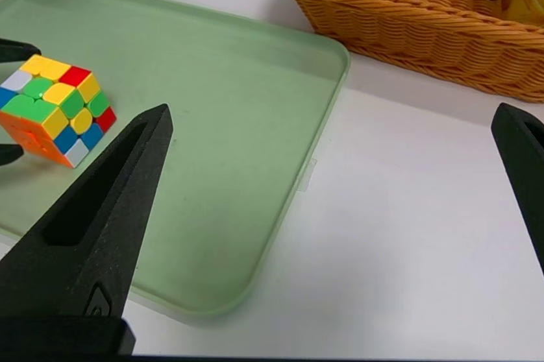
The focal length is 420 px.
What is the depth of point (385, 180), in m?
0.325
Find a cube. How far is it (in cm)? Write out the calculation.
Position in the image: (47, 104)
Opposite edges: (17, 70), (93, 147)
Span in the image = √((93 - 17)² + (147 - 70)²) = 108 px
Physical span ≈ 7.8 cm
Distance = focal length × physical span / span in the image = 420 × 7.8 / 108 = 30.3 cm
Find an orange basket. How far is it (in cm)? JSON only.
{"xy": [422, 26], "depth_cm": 32.5}
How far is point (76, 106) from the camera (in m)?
0.308
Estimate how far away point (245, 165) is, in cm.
33.1
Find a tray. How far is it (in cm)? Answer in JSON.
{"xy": [246, 75], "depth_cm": 39.4}
